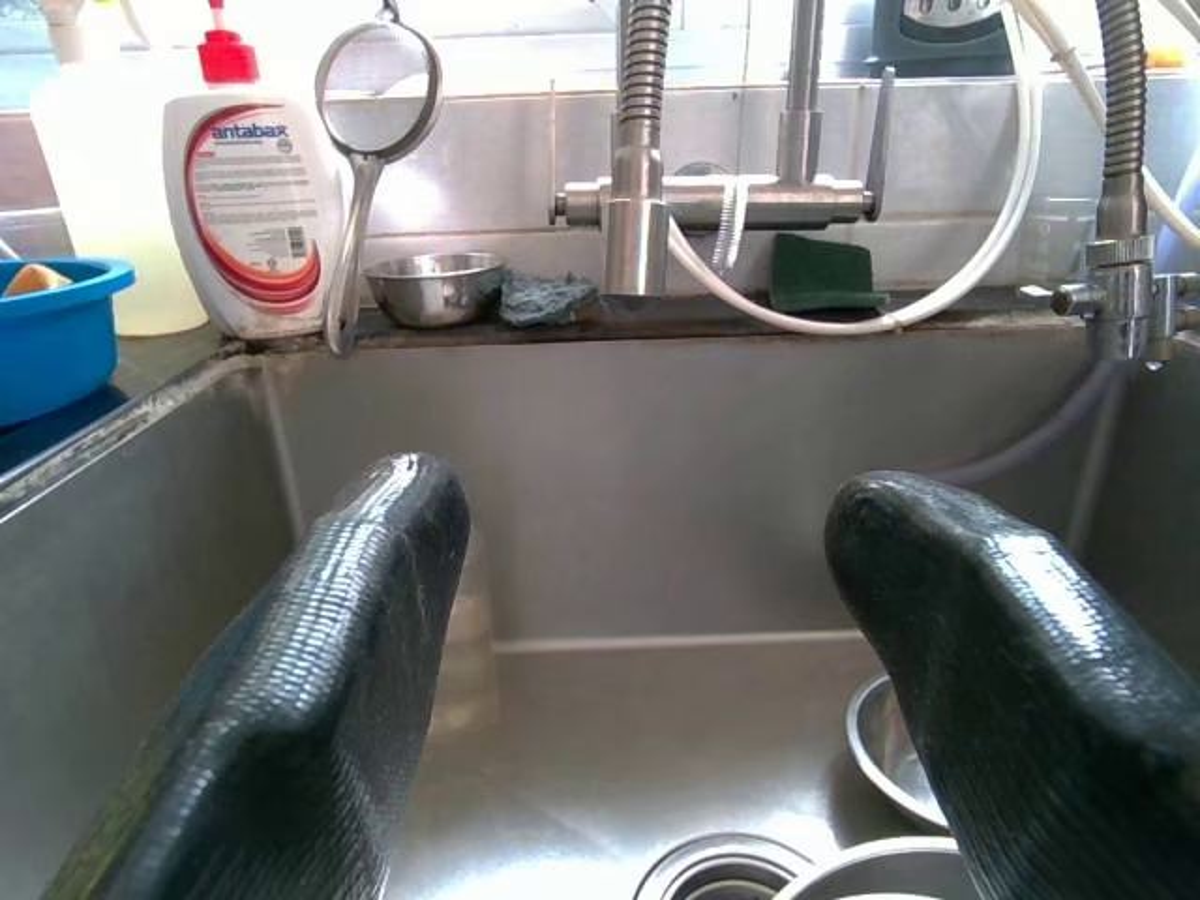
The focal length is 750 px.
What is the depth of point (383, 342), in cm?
44.1
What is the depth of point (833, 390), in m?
0.46
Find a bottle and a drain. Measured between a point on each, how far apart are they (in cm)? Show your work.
Bottle: pixel (248, 154), depth: about 40.3 cm
Drain: pixel (715, 867), depth: about 37.4 cm
Difference in the image plane: about 44.4 cm
Depth difference = 40.3 - 37.4 = 2.9 cm
Straight-line distance = sqrt(difference in the image plane^2 + depth difference^2) = sqrt(44.4^2 + 2.9^2) = 44.5 cm
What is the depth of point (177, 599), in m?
0.35
